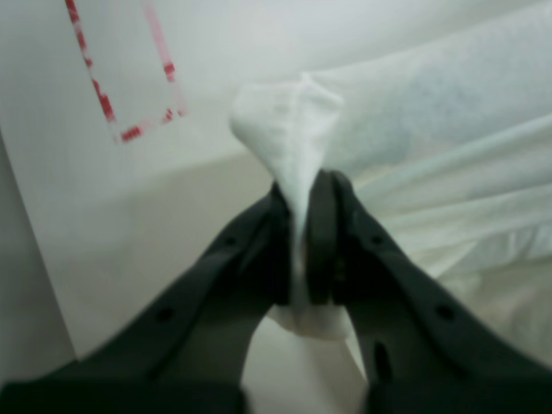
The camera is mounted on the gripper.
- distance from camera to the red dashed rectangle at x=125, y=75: 288 mm
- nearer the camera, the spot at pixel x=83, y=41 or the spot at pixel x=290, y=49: The spot at pixel x=290, y=49
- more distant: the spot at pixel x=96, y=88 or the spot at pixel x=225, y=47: The spot at pixel x=96, y=88
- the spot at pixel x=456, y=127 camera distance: 167 mm
